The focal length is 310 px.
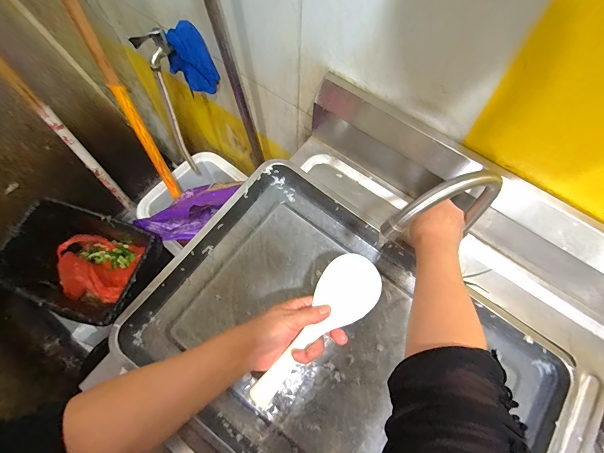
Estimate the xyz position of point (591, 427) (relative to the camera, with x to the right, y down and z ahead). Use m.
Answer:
(0.415, 0.289, 0.455)

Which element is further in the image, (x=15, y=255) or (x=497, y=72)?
(x=15, y=255)

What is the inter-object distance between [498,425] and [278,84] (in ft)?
2.081

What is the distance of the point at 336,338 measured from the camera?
1.326 feet

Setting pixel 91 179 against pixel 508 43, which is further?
pixel 91 179

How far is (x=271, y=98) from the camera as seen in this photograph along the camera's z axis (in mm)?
705

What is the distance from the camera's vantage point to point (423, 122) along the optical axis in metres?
0.485

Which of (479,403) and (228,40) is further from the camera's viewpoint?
(228,40)

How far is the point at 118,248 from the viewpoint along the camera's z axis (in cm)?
110.0

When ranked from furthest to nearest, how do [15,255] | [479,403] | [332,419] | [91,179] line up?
[91,179]
[15,255]
[332,419]
[479,403]

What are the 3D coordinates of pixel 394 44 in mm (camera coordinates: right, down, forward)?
(125, -246, 422)

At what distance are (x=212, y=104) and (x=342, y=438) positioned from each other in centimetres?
85.8

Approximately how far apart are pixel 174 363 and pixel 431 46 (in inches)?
19.13

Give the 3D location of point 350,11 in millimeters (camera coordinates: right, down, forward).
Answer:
(66, -297, 430)

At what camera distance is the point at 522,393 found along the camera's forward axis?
487mm

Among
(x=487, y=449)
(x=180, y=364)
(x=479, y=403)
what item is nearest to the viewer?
(x=487, y=449)

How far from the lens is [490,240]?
53.8cm

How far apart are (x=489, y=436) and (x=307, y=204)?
1.365 feet

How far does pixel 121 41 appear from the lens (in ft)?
3.205

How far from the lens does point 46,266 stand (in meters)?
1.020

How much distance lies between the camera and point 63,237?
3.332 feet

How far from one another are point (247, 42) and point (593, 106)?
56.0cm

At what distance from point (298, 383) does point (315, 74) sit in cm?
51.1
